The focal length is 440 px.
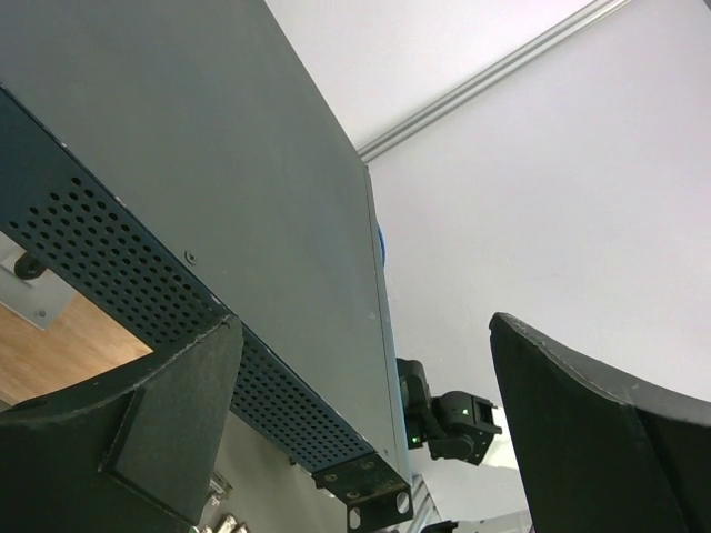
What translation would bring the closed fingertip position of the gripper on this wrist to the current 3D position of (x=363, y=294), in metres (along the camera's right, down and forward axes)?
(0.001, 0.002, 0.185)

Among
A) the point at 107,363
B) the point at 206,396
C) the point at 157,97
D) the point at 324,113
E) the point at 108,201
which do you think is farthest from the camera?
the point at 324,113

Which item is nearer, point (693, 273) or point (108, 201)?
point (108, 201)

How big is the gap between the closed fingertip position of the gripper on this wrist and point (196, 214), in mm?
84

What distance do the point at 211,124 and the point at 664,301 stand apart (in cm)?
89.4

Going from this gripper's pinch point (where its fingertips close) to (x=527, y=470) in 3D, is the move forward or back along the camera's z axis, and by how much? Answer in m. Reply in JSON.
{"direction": "back", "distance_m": 0.035}

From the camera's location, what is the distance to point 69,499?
66 mm

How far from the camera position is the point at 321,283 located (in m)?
0.267

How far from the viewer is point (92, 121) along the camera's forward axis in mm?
144

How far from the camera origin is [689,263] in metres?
0.805

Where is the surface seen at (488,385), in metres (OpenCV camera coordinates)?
(0.275, 0.257, 0.936)

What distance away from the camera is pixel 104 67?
0.163m

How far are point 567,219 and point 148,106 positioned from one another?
87.4cm

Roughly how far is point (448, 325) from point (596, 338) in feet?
0.971

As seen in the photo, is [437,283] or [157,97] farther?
[437,283]

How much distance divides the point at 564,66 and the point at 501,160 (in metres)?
0.225

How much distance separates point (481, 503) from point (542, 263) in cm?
54.6

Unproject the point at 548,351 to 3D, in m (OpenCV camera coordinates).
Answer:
(0.045, 0.020, 0.105)

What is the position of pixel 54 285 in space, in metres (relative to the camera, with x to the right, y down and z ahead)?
(-0.310, 0.019, 0.435)

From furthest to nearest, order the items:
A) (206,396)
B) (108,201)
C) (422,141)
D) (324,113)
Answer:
(422,141)
(324,113)
(108,201)
(206,396)

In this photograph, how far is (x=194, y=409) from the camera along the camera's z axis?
0.109 metres

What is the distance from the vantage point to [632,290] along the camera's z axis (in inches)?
32.93

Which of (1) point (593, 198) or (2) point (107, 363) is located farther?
(1) point (593, 198)

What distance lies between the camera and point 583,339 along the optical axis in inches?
34.10

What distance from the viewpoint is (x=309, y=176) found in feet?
1.126

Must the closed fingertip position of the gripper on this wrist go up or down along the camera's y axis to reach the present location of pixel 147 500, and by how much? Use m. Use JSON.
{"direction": "down", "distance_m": 0.028}

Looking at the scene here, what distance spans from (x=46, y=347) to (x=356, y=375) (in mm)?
330
